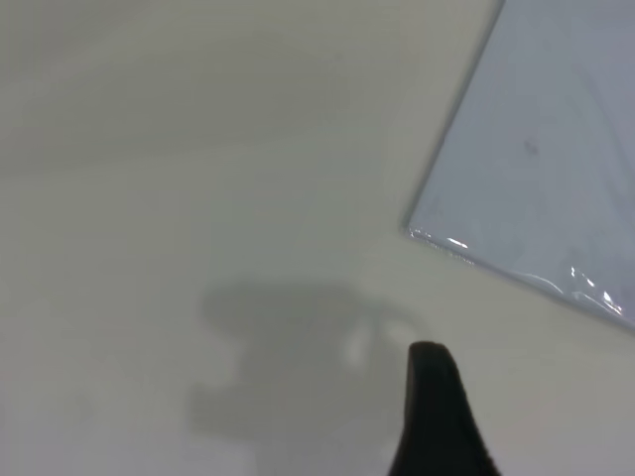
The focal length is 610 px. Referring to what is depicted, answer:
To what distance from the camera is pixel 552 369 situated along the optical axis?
1.261ft

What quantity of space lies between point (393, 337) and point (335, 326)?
3.7 centimetres

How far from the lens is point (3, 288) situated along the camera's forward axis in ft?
1.286

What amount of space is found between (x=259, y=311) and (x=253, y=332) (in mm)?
14

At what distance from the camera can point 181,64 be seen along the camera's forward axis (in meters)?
0.416

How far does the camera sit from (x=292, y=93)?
41.3 centimetres

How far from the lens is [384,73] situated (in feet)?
1.362

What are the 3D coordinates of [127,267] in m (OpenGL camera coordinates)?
(-0.127, -0.014, -0.394)

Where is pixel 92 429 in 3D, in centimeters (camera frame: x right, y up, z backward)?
(-14.3, -11.4, -37.8)

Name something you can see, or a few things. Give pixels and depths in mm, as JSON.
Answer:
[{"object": "bag", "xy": [526, 169], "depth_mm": 403}]

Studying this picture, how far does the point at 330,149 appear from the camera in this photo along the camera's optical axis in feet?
1.335

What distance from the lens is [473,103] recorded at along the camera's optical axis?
16.17 inches

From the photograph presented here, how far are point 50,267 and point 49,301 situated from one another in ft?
0.073

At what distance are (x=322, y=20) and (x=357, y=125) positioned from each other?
0.079m

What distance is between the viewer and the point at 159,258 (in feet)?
1.296
